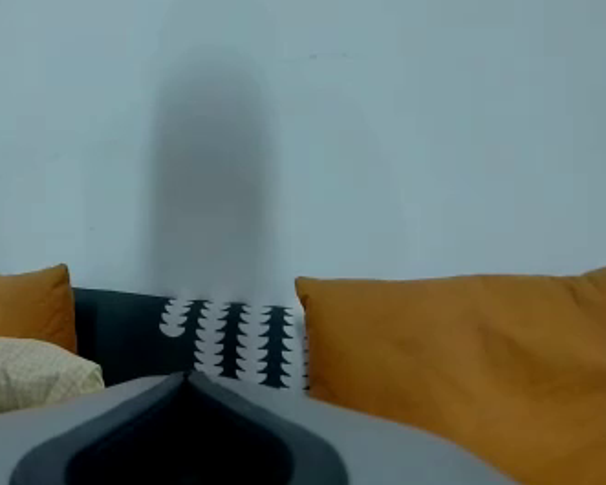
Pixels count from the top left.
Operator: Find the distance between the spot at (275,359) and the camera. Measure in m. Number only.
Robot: 0.371
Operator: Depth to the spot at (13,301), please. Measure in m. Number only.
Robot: 0.251
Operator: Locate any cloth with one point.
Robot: (26,374)
